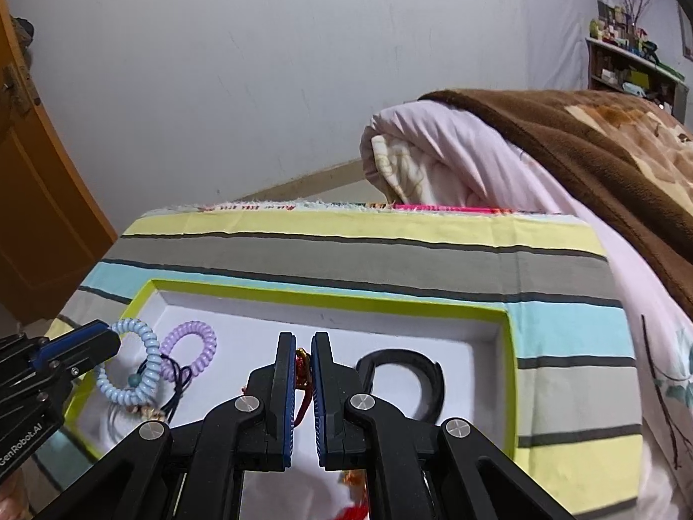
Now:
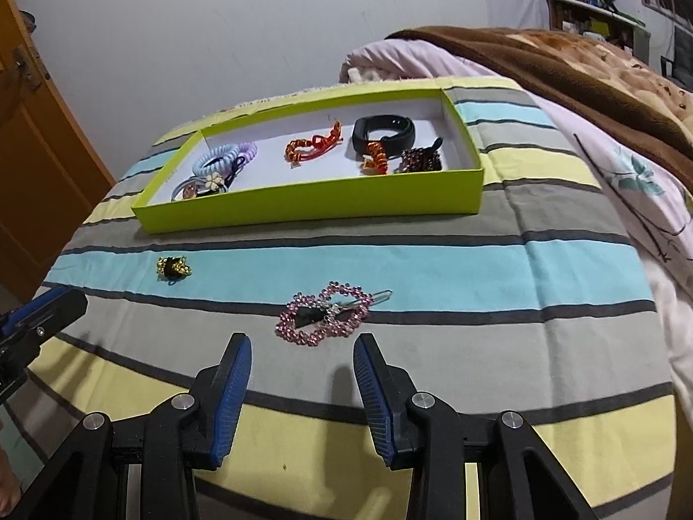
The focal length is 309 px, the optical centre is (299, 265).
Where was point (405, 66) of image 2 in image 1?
[445, 152]
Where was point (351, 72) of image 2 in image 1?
[375, 141]
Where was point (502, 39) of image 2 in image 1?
[564, 119]
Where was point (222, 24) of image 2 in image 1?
[236, 51]
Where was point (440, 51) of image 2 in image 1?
[492, 135]
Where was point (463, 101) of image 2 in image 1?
[526, 295]
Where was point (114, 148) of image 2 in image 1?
[115, 177]
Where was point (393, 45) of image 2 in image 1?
[432, 115]
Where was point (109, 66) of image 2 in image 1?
[112, 89]
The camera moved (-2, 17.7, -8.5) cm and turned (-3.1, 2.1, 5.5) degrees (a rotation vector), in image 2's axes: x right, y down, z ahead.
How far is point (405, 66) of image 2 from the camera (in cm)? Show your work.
Same point in image 1: (445, 152)
Lens distortion: too large to triangulate
Depth by eye ≈ 48.6 cm
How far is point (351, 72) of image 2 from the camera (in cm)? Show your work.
Same point in image 1: (375, 141)
Lens distortion: too large to triangulate
Depth by eye ≈ 60.9 cm
